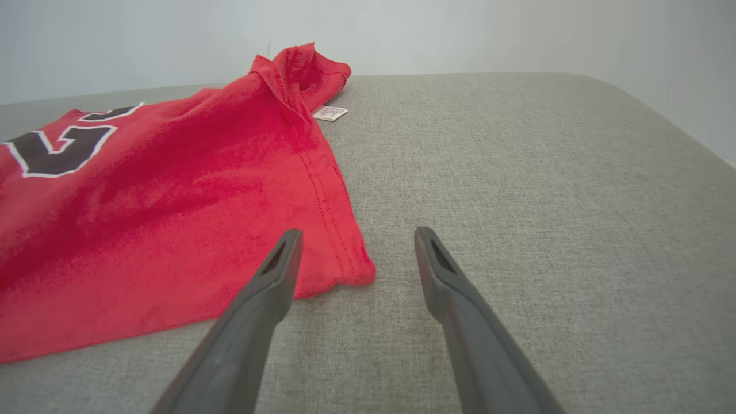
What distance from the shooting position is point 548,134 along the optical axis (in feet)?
0.75

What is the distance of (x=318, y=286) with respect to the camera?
0.14 meters

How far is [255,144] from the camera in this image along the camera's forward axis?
0.20 metres

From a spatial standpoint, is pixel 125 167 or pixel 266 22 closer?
pixel 125 167

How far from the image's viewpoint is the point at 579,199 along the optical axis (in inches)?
6.95

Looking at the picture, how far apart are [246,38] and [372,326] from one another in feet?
1.73

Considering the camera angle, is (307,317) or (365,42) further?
(365,42)

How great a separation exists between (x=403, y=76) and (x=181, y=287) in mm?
312

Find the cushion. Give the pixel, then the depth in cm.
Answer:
(546, 202), 17.5 cm

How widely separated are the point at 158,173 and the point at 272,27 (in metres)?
0.41

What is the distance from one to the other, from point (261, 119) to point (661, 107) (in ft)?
2.32

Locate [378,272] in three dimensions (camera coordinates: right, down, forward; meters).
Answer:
(0.005, 0.023, 0.147)

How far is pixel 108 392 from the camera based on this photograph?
0.384ft

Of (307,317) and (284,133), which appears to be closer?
(307,317)

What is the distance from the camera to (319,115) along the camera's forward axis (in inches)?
10.01

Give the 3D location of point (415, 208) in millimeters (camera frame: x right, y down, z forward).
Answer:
(29, -12, 174)

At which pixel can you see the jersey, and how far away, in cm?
[144,218], 16.3 cm

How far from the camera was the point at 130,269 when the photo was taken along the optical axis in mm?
149

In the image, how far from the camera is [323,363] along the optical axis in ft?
0.40
